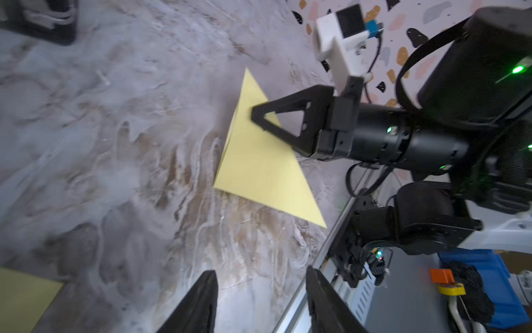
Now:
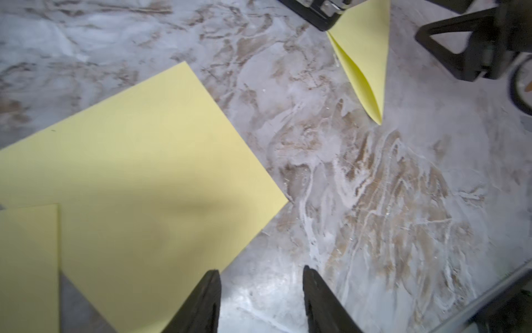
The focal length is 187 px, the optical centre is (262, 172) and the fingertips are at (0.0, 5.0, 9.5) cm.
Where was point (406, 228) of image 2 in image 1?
[247, 219]
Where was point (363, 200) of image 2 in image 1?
[188, 220]
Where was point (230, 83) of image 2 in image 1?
out of view
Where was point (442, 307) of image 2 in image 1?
[300, 266]
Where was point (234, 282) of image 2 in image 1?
out of view
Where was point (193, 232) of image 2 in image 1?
out of view
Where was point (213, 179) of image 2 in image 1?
out of view
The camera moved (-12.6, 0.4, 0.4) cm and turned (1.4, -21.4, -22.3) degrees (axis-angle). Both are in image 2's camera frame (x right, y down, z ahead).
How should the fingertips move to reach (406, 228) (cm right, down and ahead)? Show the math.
Match in image 1: (247, 219)
Lens distortion: small
Without the rotation = (247, 219) rotated by (-1.4, 21.4, 22.3) degrees = (298, 229)
Disparity in x = 298 - 406 = -108 px
Pixels from centre = 298 - 262 = 36 px
Depth = (focal length × move right - pixels from centre × move ahead) / disparity = (187 × (-12.6) - 36 × 0.4) / (-108) = (-2356.2 - 14.4) / (-108) = -2370.6 / (-108) = 21.9 cm
Right of the camera ≈ 16.9 cm
Down from the camera ≈ 6.1 cm
Offset = (right, down, depth) - fingertips = (16.9, 6.1, 21.9) - (0.0, 5.0, 9.5) = (16.9, 1.1, 12.4) cm
Is that point where the fingertips would close? no
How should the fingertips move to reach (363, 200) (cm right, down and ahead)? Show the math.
Match in image 1: (188, 220)
Lens distortion: small
Without the rotation = (188, 220) rotated by (-1.4, 21.4, 22.3) degrees = (247, 204)
Disparity in x = 247 - 363 = -116 px
Pixels from centre = 247 - 262 = -15 px
Depth = (focal length × move right - pixels from centre × move ahead) / disparity = (187 × (-12.6) - (-15) × 0.4) / (-116) = (-2356.2 - (-6)) / (-116) = -2350.2 / (-116) = 20.3 cm
Right of the camera = (x - centre x) × depth / focal length = (363 - 262) × 20.3 / 187 = 11.0 cm
Down from the camera = (y - centre y) × depth / focal length = (200 - 172) × 20.3 / 187 = 3.0 cm
Offset = (right, down, depth) - fingertips = (11.0, 3.0, 20.3) - (0.0, 5.0, 9.5) = (11.0, -2.0, 10.8) cm
Is that point where the fingertips would close? no
